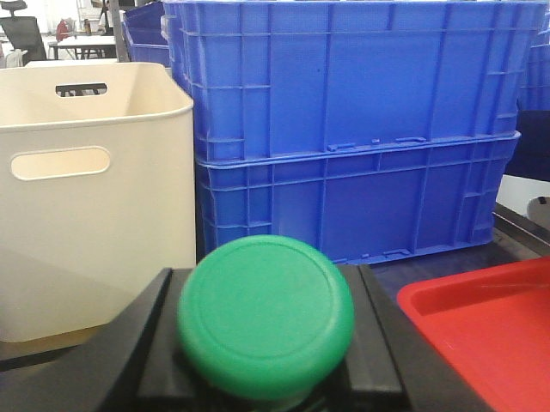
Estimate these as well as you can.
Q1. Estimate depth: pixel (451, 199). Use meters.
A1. 0.566 meters.

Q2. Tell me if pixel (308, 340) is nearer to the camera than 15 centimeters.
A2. Yep.

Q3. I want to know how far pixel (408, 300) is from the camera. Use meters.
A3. 0.454 meters.

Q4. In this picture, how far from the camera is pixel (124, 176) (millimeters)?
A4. 393 millimeters.

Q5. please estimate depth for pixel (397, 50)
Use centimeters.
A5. 46.2 centimeters.

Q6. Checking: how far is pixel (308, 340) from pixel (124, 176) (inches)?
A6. 13.6 inches.

